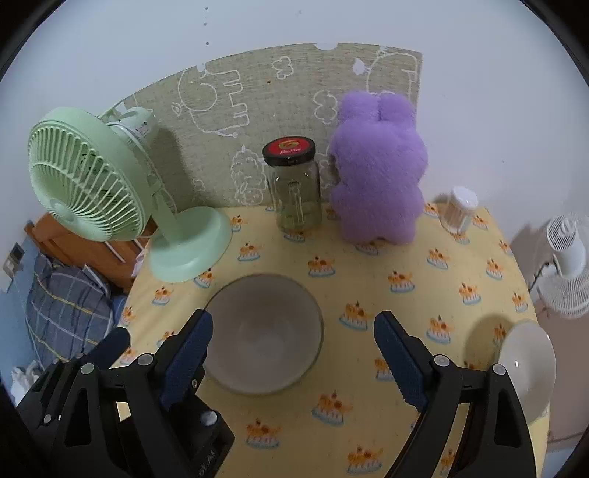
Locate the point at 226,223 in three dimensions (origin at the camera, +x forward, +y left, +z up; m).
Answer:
(0.390, 0.119, 0.052)

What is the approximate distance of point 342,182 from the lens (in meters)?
0.309

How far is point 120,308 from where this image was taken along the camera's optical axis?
658mm

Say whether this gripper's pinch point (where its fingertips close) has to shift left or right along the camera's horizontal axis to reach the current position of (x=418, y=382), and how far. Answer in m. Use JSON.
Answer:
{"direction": "right", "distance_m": 0.044}

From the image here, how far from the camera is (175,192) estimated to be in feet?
1.382

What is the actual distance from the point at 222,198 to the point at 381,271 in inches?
12.82

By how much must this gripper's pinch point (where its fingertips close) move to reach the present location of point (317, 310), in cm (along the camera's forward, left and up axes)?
(7.8, -2.2, -1.8)

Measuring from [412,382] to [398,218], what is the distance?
0.253m

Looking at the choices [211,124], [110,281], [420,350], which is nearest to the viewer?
[420,350]

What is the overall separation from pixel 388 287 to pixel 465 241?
0.607ft

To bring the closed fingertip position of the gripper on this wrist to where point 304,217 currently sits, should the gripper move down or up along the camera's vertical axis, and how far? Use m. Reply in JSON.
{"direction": "up", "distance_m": 0.088}

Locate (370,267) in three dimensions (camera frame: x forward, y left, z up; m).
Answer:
(0.309, -0.110, -0.022)

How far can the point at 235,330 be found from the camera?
0.237m

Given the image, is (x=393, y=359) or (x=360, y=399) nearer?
(x=393, y=359)

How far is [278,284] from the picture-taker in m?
0.235

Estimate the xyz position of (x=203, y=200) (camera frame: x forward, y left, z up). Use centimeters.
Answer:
(43.6, 18.6, 10.6)

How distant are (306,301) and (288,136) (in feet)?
0.838

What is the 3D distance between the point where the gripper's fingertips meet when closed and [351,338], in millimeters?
154

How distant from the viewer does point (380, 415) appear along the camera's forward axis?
0.186m

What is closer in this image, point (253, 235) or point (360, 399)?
point (360, 399)

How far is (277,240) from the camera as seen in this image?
36.4cm

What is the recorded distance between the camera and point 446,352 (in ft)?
0.700

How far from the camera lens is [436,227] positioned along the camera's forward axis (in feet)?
1.113

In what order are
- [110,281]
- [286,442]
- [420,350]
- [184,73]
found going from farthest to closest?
1. [110,281]
2. [184,73]
3. [286,442]
4. [420,350]

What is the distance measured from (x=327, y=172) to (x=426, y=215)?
0.196 m

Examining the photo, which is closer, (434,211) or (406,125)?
(406,125)

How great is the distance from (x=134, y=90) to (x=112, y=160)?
247 mm
